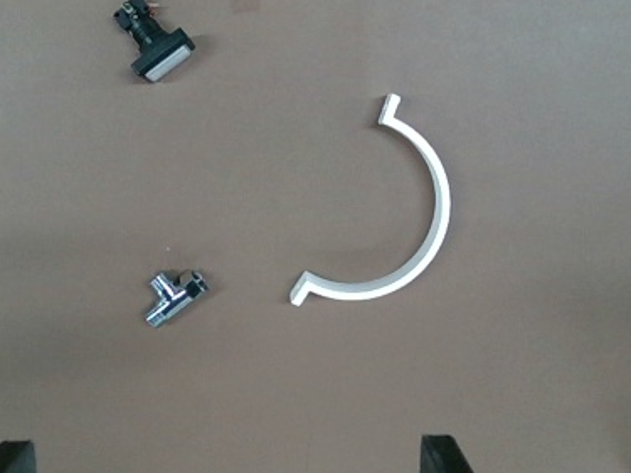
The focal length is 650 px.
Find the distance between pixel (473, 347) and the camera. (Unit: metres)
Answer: 0.597
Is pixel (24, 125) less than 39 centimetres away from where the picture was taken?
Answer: no
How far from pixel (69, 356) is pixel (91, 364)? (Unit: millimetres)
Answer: 21
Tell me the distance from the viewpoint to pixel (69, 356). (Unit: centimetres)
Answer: 57.3
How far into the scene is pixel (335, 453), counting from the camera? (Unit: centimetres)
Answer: 60.7
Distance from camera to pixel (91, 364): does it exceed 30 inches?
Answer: no
